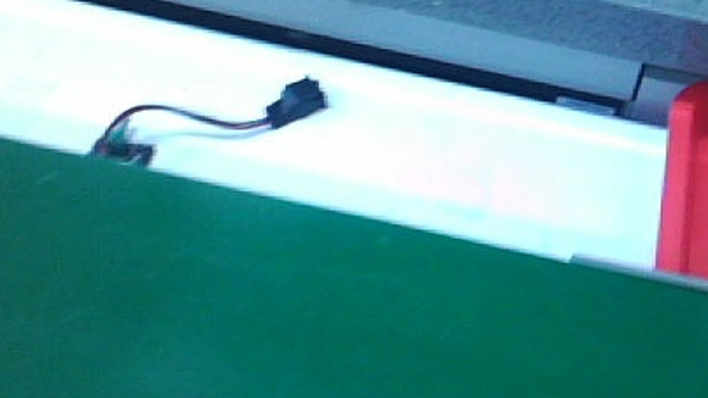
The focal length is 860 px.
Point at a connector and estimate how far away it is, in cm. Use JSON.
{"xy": [302, 100], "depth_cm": 53.7}
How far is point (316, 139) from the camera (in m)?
0.535
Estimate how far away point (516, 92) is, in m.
0.578
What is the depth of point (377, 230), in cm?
40.6
